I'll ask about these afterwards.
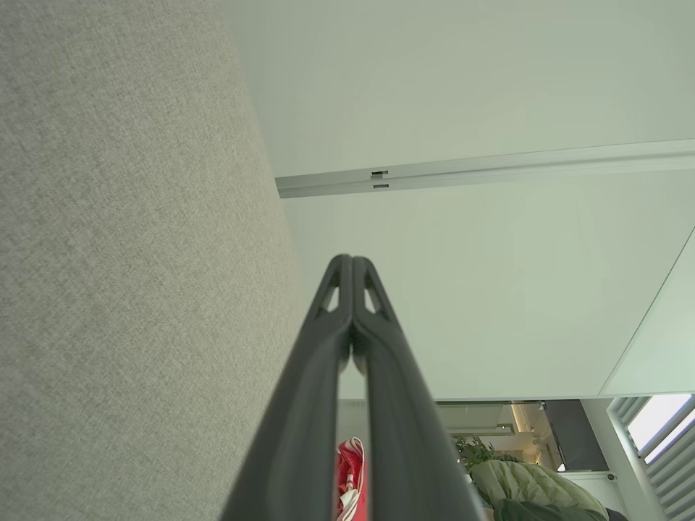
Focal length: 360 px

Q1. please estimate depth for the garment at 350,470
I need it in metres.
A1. 0.530 m

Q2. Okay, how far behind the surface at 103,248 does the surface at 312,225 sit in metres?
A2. 0.700 m

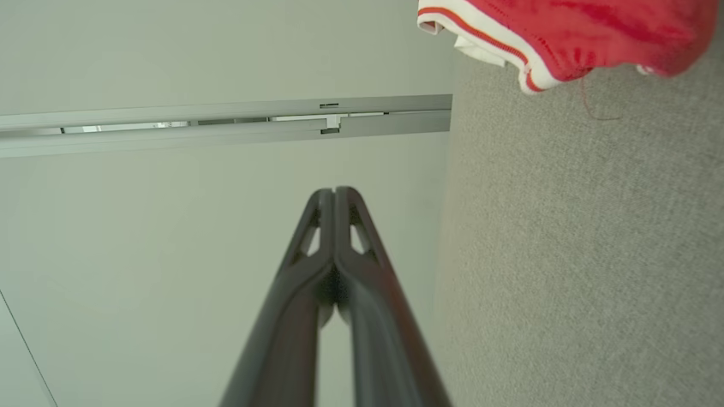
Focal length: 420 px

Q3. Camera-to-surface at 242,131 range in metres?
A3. 0.454 m

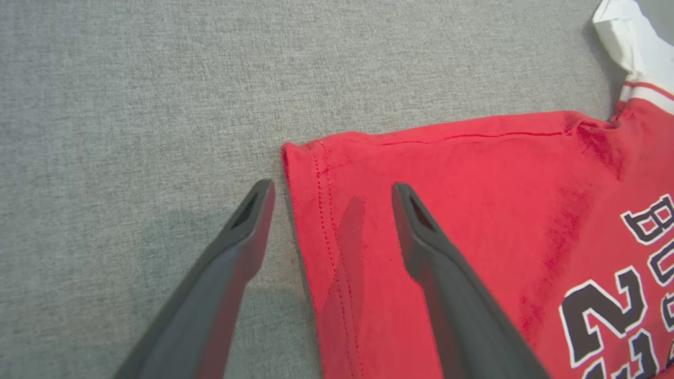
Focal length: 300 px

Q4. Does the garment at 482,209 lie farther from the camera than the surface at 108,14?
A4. yes

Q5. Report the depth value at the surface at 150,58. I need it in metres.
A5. 0.122 m

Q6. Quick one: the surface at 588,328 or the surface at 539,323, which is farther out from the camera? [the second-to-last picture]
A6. the surface at 539,323

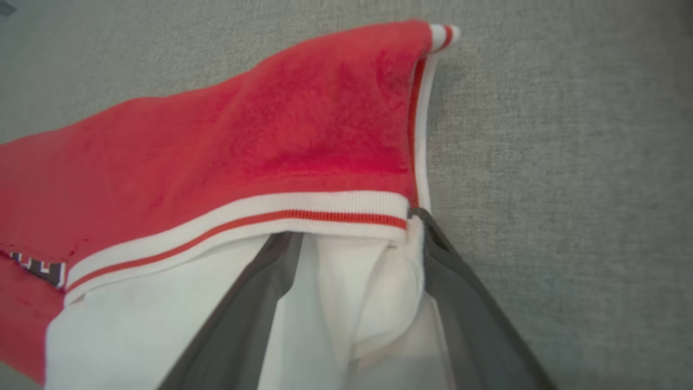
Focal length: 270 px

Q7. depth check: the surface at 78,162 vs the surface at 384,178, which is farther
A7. the surface at 78,162

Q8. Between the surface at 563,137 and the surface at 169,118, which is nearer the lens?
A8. the surface at 563,137

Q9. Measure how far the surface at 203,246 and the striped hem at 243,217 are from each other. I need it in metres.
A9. 0.022 m

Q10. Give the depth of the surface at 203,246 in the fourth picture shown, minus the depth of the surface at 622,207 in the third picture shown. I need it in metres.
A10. -0.094 m

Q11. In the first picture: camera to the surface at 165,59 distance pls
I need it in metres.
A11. 0.208 m

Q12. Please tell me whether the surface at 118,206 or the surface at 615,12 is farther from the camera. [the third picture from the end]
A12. the surface at 118,206

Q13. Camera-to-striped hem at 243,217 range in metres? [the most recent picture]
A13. 0.099 m

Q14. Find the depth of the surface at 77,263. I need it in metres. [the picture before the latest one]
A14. 0.105 m

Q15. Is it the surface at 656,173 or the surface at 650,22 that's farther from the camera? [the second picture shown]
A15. the surface at 656,173

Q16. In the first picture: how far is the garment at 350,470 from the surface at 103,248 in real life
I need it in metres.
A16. 0.500 m

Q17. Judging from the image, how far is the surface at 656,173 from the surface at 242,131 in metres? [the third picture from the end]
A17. 0.386 m

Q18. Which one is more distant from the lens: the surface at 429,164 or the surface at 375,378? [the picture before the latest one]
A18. the surface at 429,164

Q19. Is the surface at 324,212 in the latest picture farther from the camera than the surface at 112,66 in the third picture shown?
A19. no

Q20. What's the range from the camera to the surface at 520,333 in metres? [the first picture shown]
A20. 1.112 m

